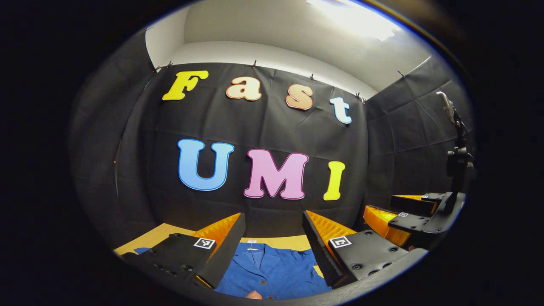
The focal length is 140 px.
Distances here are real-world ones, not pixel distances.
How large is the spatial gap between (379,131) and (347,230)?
3.832ft

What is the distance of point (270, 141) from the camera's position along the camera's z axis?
78.7 cm

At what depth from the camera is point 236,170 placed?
74.6 cm

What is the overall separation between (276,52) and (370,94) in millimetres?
1485

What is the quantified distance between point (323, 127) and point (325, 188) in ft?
1.50

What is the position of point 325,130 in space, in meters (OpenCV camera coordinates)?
(0.359, -0.200, 0.863)

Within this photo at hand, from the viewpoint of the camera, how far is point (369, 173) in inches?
35.03

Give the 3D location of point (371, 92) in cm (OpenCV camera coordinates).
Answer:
(152.1, -112.8, 147.4)

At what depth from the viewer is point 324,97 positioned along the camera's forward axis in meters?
0.91

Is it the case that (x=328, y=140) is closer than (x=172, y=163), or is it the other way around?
(x=172, y=163)

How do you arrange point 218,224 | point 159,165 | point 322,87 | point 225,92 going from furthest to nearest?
point 322,87, point 225,92, point 159,165, point 218,224

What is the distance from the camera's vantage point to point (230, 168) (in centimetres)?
74.0

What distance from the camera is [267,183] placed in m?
0.76

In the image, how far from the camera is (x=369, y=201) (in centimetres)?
80.6

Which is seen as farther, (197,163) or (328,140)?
(328,140)

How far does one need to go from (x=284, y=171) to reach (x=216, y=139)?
1.488ft

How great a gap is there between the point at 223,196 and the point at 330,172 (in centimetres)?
68.7

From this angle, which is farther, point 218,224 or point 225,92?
point 225,92

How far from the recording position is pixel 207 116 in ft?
2.41

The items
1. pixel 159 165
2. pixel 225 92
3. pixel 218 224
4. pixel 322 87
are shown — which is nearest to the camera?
pixel 218 224

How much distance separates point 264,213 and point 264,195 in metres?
0.13

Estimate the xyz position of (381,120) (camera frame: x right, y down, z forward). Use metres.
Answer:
(0.911, -0.344, 0.838)

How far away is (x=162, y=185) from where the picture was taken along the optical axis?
626 mm
